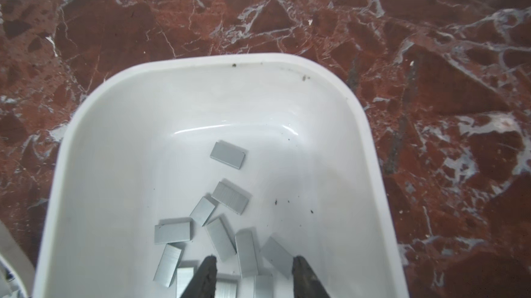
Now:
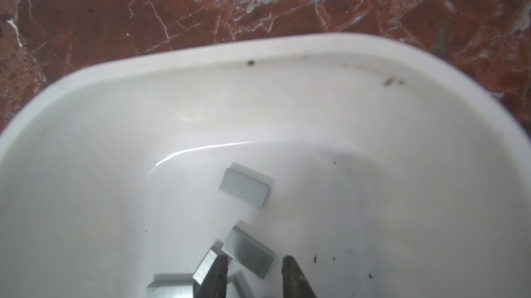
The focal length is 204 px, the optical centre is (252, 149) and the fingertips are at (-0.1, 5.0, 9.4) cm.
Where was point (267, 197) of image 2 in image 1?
[243, 161]
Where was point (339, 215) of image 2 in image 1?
[292, 173]
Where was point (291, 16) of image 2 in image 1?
[261, 47]
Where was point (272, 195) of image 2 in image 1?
[247, 160]
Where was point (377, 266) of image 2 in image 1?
[316, 205]
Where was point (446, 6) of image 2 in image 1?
[356, 47]
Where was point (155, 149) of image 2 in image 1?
[167, 127]
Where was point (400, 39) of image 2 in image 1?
[329, 64]
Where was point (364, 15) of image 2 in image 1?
[307, 49]
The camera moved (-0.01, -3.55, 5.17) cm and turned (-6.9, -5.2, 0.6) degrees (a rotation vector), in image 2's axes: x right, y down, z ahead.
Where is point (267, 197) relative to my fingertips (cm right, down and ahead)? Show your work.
Same point in image 1: (243, 161)
Lens distortion: small
With the camera's turn undone = (243, 161) rotated by (6.9, 5.2, -0.6) degrees = (262, 136)
Disparity in y = 136 - 197 = -61 px
Pixels from centre = 136 - 149 = -13 px
Depth = (focal length * move down - pixels from centre * move ahead) / disparity = (204 * (-3.55) - (-13) * 5.17) / (-61) = (-724.2 - (-67.21)) / (-61) = -656.99 / (-61) = 10.8 cm
Right of the camera = (x - centre x) * depth / focal length = (267 - 252) * 10.8 / 204 = 0.8 cm
Down from the camera = (y - centre y) * depth / focal length = (197 - 149) * 10.8 / 204 = 2.5 cm
From the fingertips = (right, down, depth) - fingertips = (0.8, 2.5, 10.8) - (-0.1, 5.0, 9.4) = (0.9, -2.5, 1.4) cm
Would closing now pinch that exact spot? no
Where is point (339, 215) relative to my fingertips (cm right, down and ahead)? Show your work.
Same point in image 1: (292, 173)
Lens distortion: small
With the camera's turn undone = (292, 173) rotated by (6.9, 5.2, -0.6) degrees = (311, 148)
Disparity in y = 148 - 215 = -67 px
Pixels from centre = 148 - 149 = -1 px
Depth = (focal length * move down - pixels from centre * move ahead) / disparity = (204 * (-3.55) - (-1) * 5.17) / (-67) = (-724.2 - (-5.17)) / (-67) = -719.03 / (-67) = 10.7 cm
Right of the camera ≈ 4.6 cm
Down from the camera ≈ 3.3 cm
From the fingertips = (right, down, depth) - fingertips = (4.6, 3.3, 10.7) - (-0.1, 5.0, 9.4) = (4.7, -1.7, 1.3) cm
Would closing now pinch that exact spot? no
